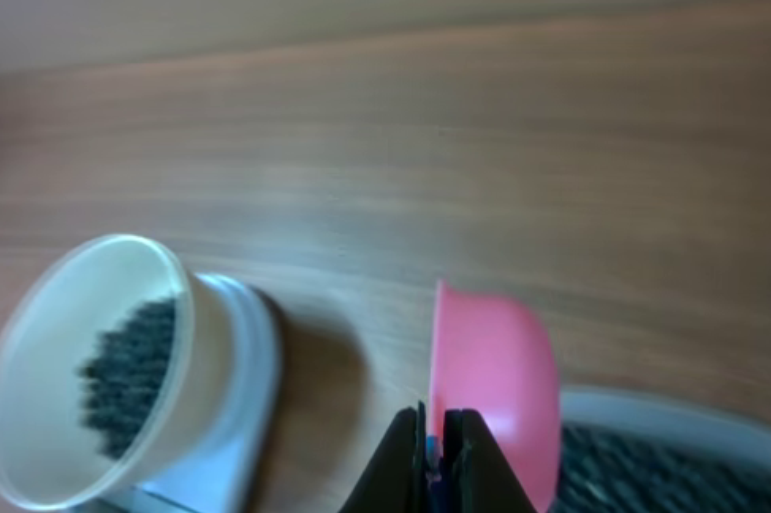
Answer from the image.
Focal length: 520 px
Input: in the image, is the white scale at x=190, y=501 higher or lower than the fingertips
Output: lower
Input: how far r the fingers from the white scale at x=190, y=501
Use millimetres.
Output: 331 millimetres
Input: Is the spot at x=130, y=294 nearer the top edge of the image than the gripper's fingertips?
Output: yes
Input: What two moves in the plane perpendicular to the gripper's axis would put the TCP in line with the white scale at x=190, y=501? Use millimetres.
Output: 170 millimetres left, 229 millimetres down
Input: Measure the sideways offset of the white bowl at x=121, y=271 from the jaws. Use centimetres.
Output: 23.5 centimetres left
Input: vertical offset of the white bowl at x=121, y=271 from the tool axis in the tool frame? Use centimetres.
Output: 10.0 centimetres down
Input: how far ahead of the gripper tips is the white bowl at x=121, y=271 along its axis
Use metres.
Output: 0.257 metres
